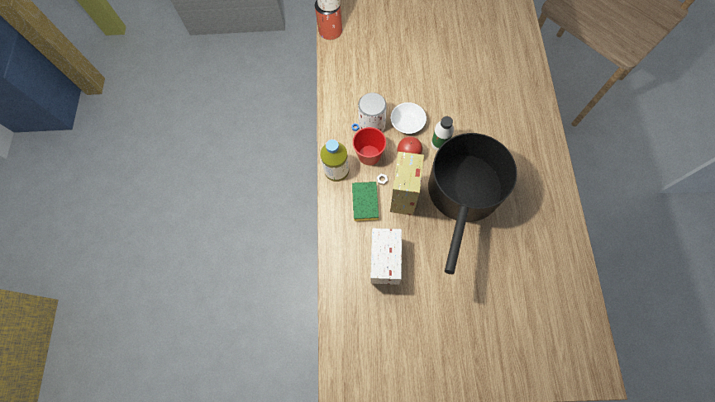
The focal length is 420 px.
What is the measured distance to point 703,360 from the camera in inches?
65.52

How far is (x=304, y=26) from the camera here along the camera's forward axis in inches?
90.72

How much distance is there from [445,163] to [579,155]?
1.17 meters

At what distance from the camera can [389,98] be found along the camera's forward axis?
1.22m

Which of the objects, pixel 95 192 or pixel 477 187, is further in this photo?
pixel 95 192

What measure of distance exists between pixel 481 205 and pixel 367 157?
32.3 centimetres

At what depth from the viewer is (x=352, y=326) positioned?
100.6 cm

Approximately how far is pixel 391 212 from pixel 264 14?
5.172 ft

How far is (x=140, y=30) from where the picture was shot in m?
2.33

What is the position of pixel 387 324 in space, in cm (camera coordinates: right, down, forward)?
(7.2, 29.5, 100.5)

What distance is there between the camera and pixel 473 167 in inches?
44.71

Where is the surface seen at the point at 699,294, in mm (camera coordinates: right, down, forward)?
(1423, 388, 1752)

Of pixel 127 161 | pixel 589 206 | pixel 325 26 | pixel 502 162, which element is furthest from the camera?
pixel 127 161

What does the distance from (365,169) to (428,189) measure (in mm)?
177

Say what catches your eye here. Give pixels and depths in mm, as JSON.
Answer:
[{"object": "bottle", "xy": [335, 160], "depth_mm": 1034}, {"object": "cup", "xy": [369, 145], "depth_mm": 1167}, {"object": "bowl", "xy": [408, 117], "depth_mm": 1195}, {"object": "box", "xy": [386, 256], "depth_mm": 983}]

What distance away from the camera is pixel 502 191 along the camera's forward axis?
1.10 metres

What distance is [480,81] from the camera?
4.050 ft

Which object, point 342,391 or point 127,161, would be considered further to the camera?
point 127,161
